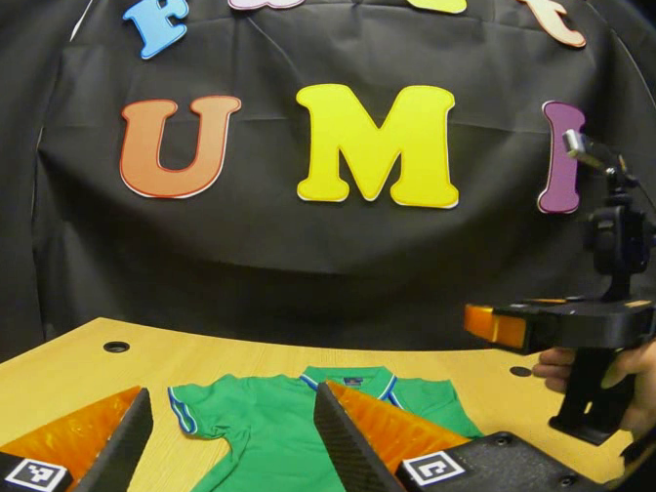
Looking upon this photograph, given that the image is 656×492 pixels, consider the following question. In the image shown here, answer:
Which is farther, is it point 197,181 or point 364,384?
point 197,181

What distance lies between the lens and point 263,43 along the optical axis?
0.624m

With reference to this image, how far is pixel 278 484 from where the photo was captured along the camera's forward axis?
236mm

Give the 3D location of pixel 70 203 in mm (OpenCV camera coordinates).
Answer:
(-652, -134, 600)

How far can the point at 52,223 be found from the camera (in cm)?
59.4

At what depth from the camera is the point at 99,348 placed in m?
0.425

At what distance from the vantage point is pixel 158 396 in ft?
1.135

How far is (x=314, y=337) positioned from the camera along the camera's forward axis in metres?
0.663

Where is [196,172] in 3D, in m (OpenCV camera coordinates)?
(-0.284, -0.190, 0.633)

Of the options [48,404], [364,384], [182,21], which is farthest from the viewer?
[182,21]

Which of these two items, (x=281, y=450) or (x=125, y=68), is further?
(x=125, y=68)

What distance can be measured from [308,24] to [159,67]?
0.417 m

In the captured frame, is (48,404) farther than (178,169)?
No

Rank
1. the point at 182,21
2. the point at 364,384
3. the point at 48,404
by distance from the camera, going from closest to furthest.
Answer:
the point at 48,404 < the point at 364,384 < the point at 182,21

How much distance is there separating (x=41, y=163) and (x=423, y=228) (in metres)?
1.004

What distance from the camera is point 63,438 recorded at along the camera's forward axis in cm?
6.0

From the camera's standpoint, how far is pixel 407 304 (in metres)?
0.650

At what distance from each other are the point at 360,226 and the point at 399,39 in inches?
20.77

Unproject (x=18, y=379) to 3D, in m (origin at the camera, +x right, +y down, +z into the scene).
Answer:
(-0.438, 0.239, 0.250)

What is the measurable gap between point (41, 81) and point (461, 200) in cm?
119.5

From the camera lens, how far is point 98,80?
1.950 feet

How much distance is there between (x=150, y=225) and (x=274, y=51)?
571 millimetres

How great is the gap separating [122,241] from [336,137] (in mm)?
562
